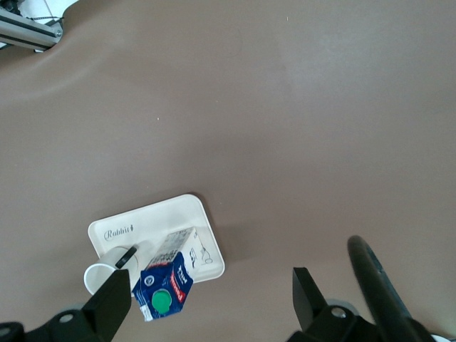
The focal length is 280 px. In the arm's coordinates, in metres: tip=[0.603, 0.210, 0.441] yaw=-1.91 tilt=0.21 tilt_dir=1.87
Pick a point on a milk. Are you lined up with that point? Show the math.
Milk: pixel (167, 285)
Where the gripper would land: (256, 151)
Offset right in the picture ≈ -0.137 m
Offset up in the picture ≈ -0.201 m
Picture right, in the arm's axes = (cos(yaw), sin(yaw)) = (cos(-1.91), sin(-1.91)) = (-0.333, -0.943)
Picture up, in the arm's axes = (-sin(yaw), cos(yaw)) = (0.943, -0.333)
Move = offset right × picture right + offset up × picture up = -0.137 × (-0.333, -0.943) + (-0.201) × (0.943, -0.333) = (-0.144, 0.196) m
New position = tip + move = (0.603, 0.210) + (-0.144, 0.196) = (0.459, 0.406) m
Length of the move = √((-0.144)² + 0.196²) = 0.243 m
Lined up (within 0.02 m)? 0.243 ≥ 0.02, so no
